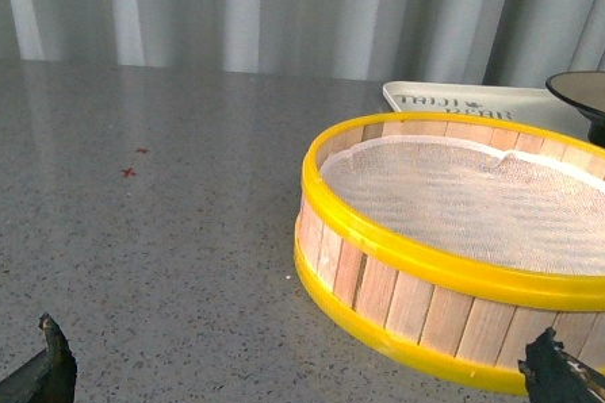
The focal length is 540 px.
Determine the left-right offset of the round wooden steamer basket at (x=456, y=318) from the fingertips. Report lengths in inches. right by 3.5
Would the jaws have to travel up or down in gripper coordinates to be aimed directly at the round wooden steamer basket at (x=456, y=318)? down
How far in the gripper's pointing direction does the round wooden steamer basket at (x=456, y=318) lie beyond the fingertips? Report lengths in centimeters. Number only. 12.0
